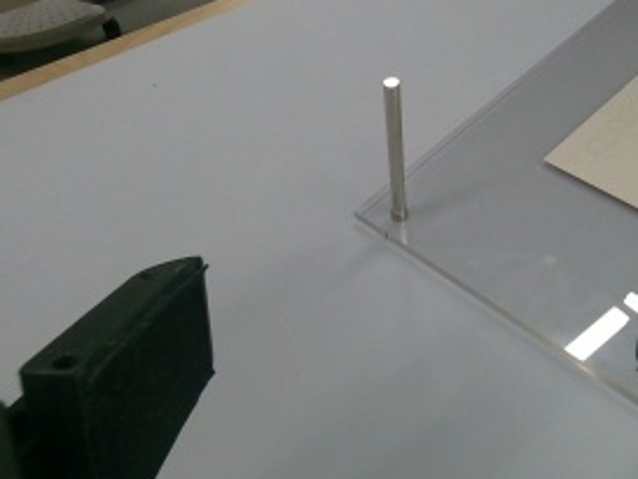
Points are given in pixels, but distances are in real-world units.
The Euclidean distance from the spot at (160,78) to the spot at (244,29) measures 7 centimeters.
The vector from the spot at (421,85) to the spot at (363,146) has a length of 6 centimeters.
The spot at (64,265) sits 24 centimeters from the camera.
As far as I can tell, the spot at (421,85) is 29 centimeters from the camera.
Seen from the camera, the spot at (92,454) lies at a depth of 6 centimeters.
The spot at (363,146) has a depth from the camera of 26 centimeters.
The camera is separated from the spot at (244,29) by 36 centimeters.
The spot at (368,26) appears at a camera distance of 34 centimeters.
